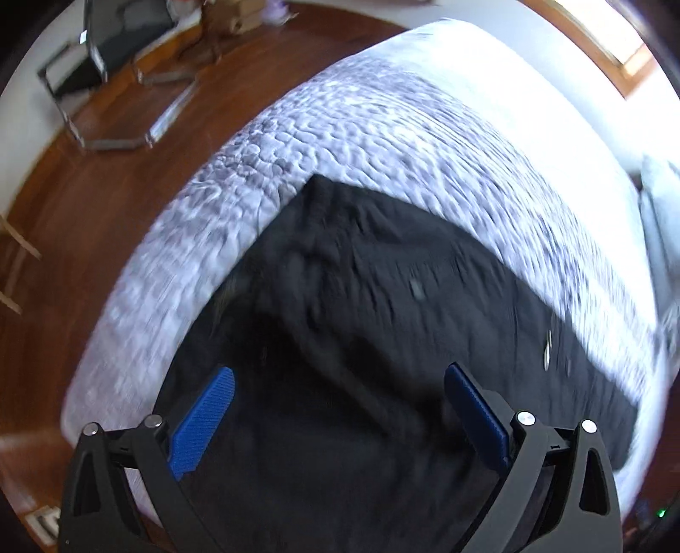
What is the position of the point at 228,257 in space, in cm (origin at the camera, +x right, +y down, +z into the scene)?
(-8.5, -2.5, 18.6)

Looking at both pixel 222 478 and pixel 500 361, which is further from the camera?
pixel 500 361

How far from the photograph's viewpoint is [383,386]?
0.179m

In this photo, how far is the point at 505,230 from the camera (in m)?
0.242

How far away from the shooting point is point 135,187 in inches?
26.86

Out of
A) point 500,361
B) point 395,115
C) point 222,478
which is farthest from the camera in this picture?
point 395,115

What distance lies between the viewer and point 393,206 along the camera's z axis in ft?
0.707

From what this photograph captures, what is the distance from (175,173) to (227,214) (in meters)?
0.815

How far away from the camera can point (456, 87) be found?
309 mm

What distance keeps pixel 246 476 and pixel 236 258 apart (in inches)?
6.35

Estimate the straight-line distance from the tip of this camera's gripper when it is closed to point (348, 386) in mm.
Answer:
55

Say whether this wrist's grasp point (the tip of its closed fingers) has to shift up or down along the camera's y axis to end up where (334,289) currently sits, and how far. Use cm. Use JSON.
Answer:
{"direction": "up", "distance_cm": 3.6}

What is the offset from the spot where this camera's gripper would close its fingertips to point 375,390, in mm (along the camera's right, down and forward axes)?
(27, 37, 47)

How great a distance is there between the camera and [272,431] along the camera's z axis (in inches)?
6.11

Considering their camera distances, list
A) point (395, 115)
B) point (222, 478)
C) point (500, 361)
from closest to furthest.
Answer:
1. point (222, 478)
2. point (500, 361)
3. point (395, 115)

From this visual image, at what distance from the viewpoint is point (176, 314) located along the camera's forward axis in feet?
0.554

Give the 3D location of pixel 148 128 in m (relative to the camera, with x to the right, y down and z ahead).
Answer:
(-0.797, -0.677, 0.703)

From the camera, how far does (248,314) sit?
0.177 meters

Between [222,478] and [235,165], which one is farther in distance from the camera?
[235,165]

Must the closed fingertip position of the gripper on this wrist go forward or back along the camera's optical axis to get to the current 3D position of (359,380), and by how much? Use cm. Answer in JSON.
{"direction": "forward", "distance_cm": 4.7}

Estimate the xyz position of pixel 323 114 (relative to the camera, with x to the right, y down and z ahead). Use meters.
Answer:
(-0.018, -0.198, 0.243)

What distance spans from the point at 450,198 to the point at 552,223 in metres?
0.190

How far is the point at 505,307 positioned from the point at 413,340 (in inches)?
4.43

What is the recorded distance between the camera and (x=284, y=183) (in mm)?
211

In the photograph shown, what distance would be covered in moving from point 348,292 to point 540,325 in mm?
221

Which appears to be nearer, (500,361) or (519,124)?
(500,361)

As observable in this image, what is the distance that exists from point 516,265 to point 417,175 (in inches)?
5.64
